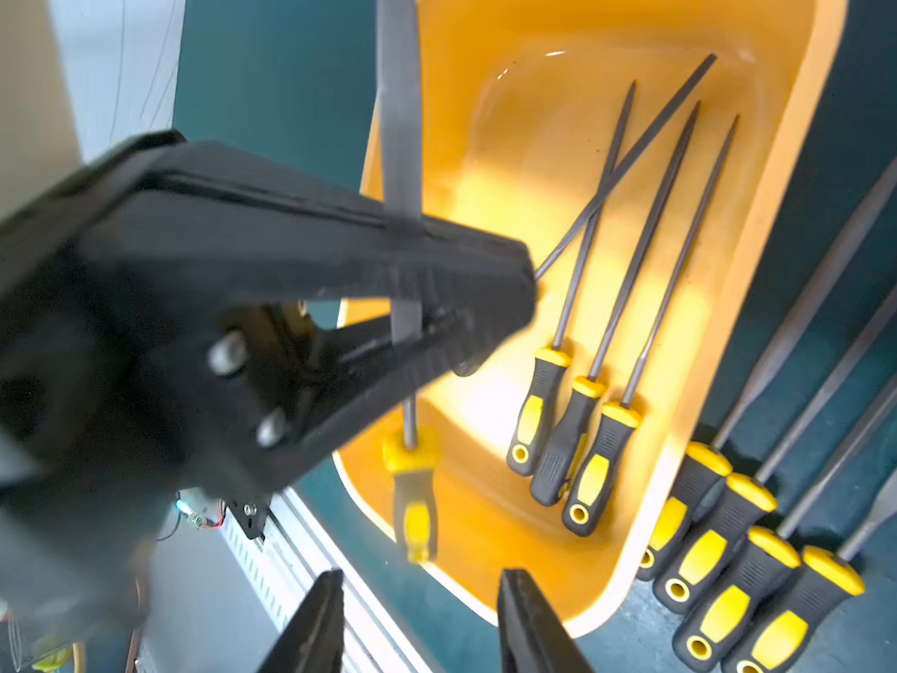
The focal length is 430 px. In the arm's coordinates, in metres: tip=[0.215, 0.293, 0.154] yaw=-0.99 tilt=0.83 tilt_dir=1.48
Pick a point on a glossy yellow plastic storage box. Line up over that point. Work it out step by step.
Glossy yellow plastic storage box: pixel (536, 56)
Going straight down, the gripper lands at: (592, 485)
Error right in the image ≈ -0.028 m
Error up in the image ≈ 0.201 m
Image right, in the arm's axes = (cos(yaw), sin(yaw)) = (cos(-0.99), sin(-0.99)) = (0.549, -0.836)
Image up, in the arm's axes = (-sin(yaw), cos(yaw)) = (0.836, 0.549)
Move = error right · image right + error up · image up = -0.028 · (0.549, -0.836) + 0.201 · (0.836, 0.549) = (0.153, 0.134) m
Goal = tip + move = (0.215, 0.293) + (0.153, 0.134) = (0.368, 0.427) m
Length of the move = √(0.153² + 0.134²) = 0.203 m
Lined up to begin with (within 0.02 m)? 0.203 ≥ 0.02, so no
